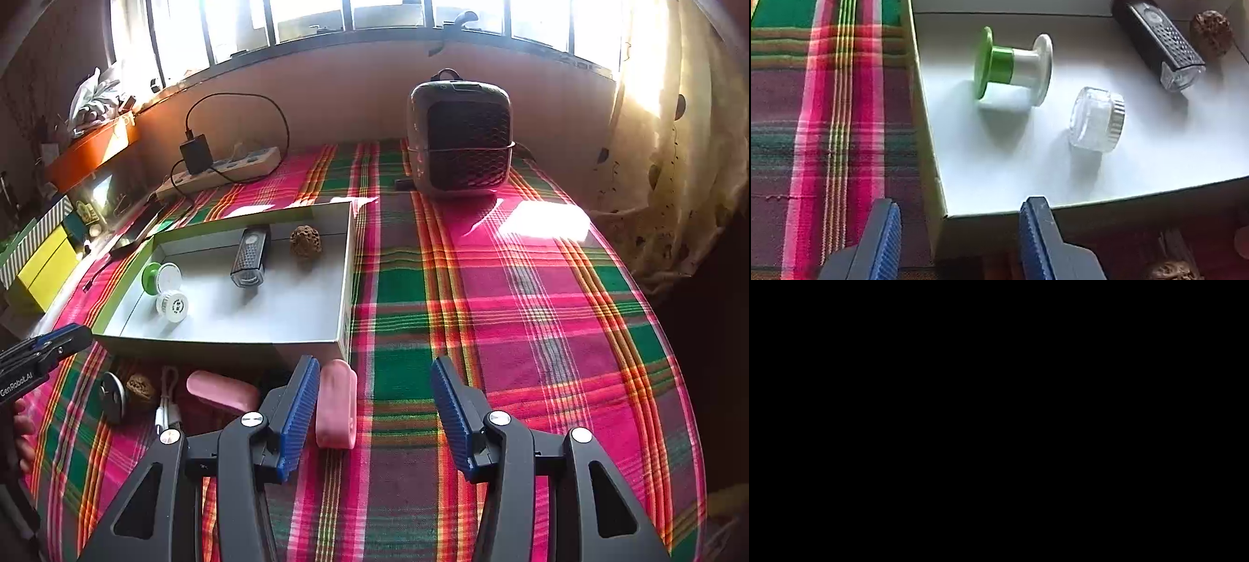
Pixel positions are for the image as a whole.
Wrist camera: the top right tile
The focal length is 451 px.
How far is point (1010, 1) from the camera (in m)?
0.26
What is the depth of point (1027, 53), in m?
0.20
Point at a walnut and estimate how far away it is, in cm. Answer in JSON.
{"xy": [1211, 33], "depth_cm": 25.2}
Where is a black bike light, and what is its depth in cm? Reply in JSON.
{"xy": [1159, 38], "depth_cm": 23.5}
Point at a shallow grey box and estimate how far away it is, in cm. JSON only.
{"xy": [1178, 196], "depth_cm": 15.4}
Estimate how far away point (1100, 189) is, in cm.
18.9
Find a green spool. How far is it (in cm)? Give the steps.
Pixel: (1010, 68)
Opposite edges: (975, 62), (1051, 72)
Span in the image = sqrt((1051 - 975)^2 + (72 - 62)^2) = 77 px
Actual span: about 3.4 cm
Distance from the camera = focal length * actual span / span in the image = 451 * 3.4 / 77 = 19.9 cm
